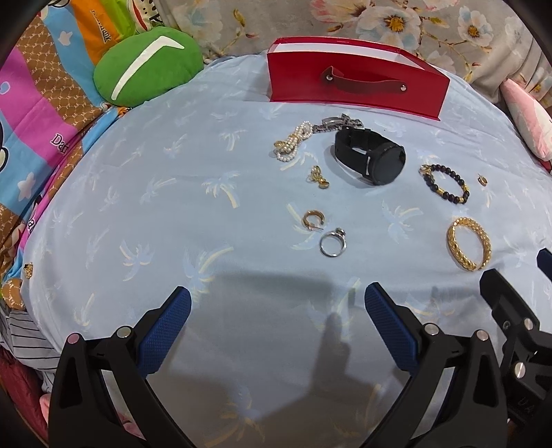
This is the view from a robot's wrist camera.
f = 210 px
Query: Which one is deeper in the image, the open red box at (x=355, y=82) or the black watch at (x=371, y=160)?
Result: The open red box.
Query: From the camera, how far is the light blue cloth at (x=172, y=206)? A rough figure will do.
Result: 0.20 metres.
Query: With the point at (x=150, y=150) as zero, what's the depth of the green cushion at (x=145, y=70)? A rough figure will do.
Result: 0.13 metres.
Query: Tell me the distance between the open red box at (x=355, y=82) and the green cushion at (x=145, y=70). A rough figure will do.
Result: 0.57 metres.
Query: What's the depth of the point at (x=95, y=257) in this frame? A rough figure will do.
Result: 0.17 metres.
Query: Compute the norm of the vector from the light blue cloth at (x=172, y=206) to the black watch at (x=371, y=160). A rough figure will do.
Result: 0.20 metres.
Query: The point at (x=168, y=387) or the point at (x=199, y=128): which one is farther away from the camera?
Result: The point at (x=199, y=128).
